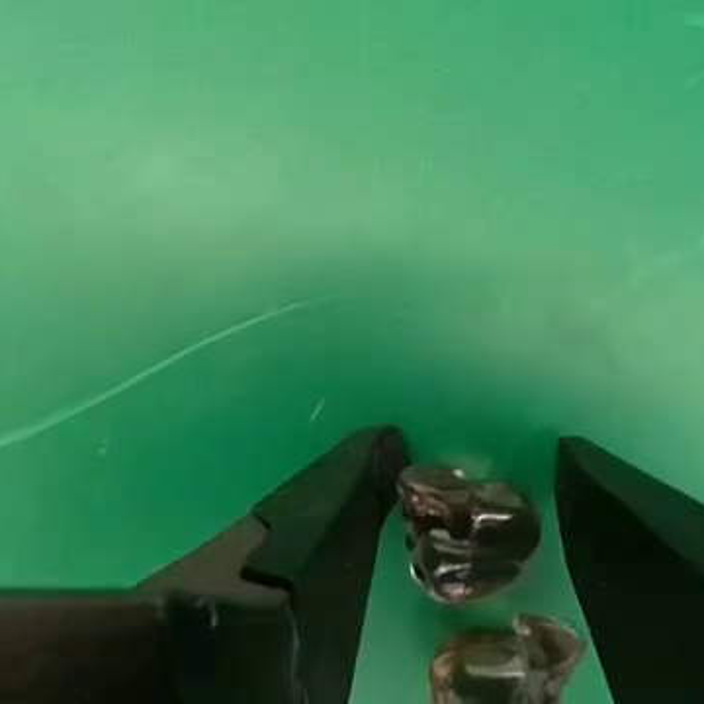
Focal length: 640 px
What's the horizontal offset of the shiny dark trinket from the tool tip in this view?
0.003 m to the left
